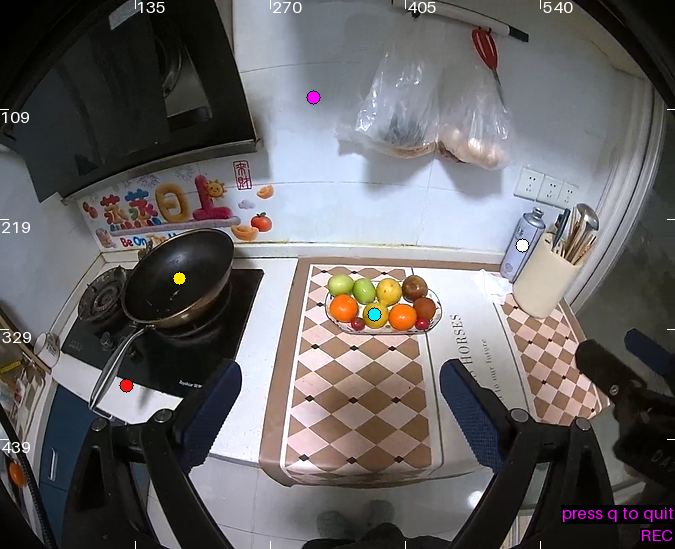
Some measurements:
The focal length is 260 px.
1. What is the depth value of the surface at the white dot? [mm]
601
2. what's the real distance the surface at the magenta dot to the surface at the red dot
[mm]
793
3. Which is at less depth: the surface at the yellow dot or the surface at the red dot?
surface at the red dot
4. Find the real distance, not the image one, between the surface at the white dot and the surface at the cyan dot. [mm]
487
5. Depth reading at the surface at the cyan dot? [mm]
540
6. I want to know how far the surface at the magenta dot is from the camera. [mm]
445
